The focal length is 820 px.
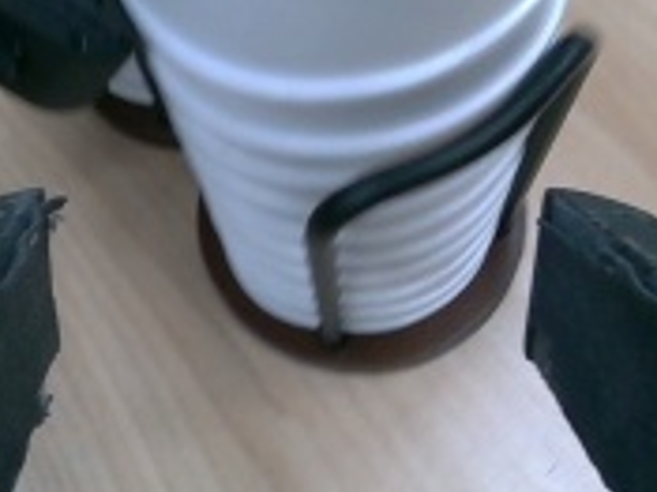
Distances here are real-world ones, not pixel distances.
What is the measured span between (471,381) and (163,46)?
15.5cm

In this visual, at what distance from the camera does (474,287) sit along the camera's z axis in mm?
257

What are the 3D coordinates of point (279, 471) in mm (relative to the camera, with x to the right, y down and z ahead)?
(-16, 68, 252)

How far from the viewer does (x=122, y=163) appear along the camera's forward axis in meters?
0.299

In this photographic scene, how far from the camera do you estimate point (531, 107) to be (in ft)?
0.512

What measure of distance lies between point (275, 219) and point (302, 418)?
93 mm

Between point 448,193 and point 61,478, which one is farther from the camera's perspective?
point 61,478

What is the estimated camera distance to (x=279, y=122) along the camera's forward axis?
0.482 feet

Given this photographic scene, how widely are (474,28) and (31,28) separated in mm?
80

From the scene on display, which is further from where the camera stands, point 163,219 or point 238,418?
point 163,219

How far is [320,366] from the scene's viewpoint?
26.4cm

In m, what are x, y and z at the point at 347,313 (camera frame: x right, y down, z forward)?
(0.004, 0.019, 0.234)

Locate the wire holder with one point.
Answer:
[411,212]

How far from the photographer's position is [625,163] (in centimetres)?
28.5

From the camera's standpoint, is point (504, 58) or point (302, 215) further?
point (302, 215)

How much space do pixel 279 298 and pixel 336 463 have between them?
0.179ft

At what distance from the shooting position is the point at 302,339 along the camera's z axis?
0.257m

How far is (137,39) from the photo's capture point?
0.519ft
